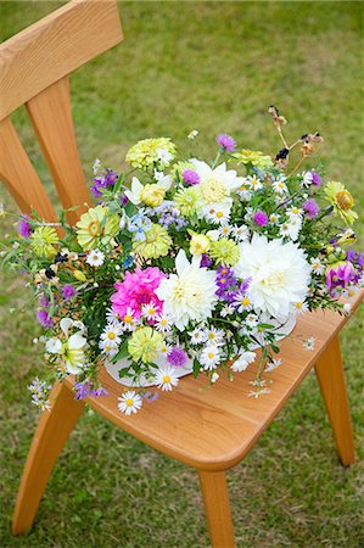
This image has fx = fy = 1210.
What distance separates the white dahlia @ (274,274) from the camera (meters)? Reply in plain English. The camera sees the white dahlia @ (274,274) at a depth of 1.443 m.
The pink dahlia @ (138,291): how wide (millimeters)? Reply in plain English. The width of the pink dahlia @ (138,291) is 75 mm.
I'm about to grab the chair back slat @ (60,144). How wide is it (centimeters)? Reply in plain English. Width-wise, the chair back slat @ (60,144) comes in at 4.9 cm.
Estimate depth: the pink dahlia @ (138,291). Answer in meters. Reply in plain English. The pink dahlia @ (138,291) is at a depth of 1.446 m.
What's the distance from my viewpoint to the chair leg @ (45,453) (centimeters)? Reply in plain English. Relative to the camera, the chair leg @ (45,453) sits at a depth of 180.5 cm.
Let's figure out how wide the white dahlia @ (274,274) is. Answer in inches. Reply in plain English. The width of the white dahlia @ (274,274) is 4.0 in.
